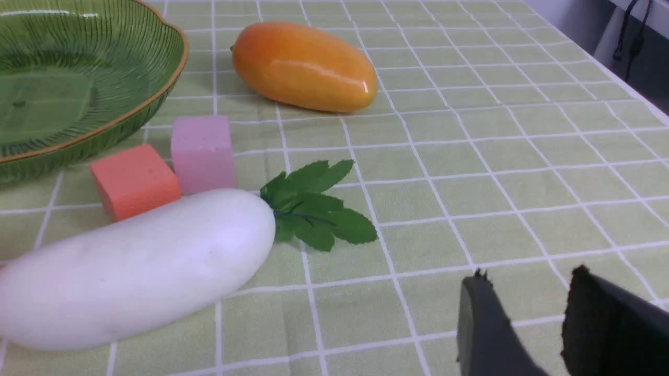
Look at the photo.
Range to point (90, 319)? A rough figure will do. approximately 199 mm
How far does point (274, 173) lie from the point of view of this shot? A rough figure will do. approximately 324 mm
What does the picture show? A robot gripper's view of a table with a green bowl, two blocks, and what look like a toy white radish and an orange fruit.
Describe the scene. A table covered with a pale green cloth with a white grid holds a green bowl, a red block, a pink block, a long white vegetable-like object with green leaves, and an orange fruit-like object. The bowl is at the upper left, with the blocks between it and the white object. Dark gripper fingers show at the bottom right.
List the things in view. Green bowl, red block, pink block, white radish-like object with leaves, orange fruit-like object, checked cloth, dark gripper fingers
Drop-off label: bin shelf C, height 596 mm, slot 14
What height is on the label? 596 mm
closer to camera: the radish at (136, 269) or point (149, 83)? the radish at (136, 269)
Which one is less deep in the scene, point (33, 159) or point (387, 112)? point (33, 159)
